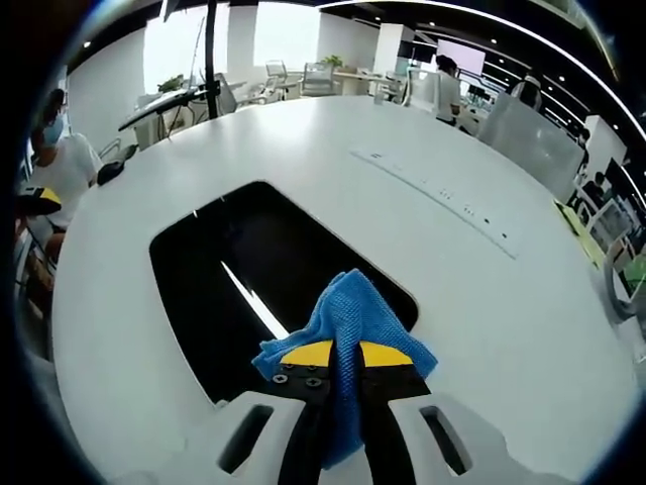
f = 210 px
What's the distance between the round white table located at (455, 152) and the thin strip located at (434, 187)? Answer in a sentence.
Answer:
Measured in 3D, the distance from the round white table located at (455, 152) to the thin strip located at (434, 187) is 259 millimeters.
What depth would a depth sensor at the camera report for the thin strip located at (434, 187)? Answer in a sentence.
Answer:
Along the camera's viewing axis, the thin strip located at (434, 187) is 297 millimeters out.
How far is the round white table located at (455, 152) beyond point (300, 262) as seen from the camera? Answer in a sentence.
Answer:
Seen from the camera, the round white table located at (455, 152) lies further off than point (300, 262) by about 262 millimeters.
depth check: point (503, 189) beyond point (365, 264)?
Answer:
yes
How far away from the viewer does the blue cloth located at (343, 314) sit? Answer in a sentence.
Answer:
The distance from the camera to the blue cloth located at (343, 314) is 122 millimeters.
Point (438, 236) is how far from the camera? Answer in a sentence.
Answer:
Measured from the camera, point (438, 236) is 226 millimeters away.
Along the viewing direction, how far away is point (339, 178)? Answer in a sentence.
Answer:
From where the picture was taken, point (339, 178) is about 282 millimeters away.
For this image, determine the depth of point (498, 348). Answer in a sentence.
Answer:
Looking through the camera, point (498, 348) is about 139 millimeters away.
